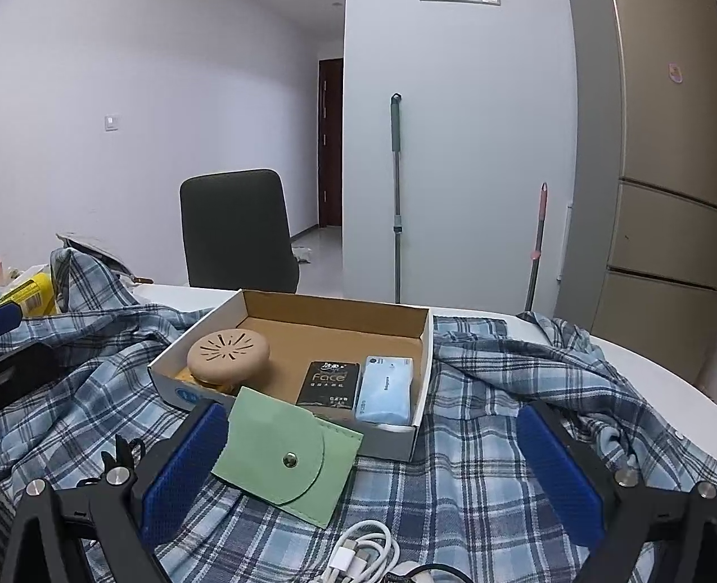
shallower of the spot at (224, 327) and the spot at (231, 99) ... The spot at (224, 327).
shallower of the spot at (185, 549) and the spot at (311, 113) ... The spot at (185, 549).
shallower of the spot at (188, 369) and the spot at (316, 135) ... The spot at (188, 369).
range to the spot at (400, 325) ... 392 millimeters.
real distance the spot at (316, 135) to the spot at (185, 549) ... 4390 millimeters.
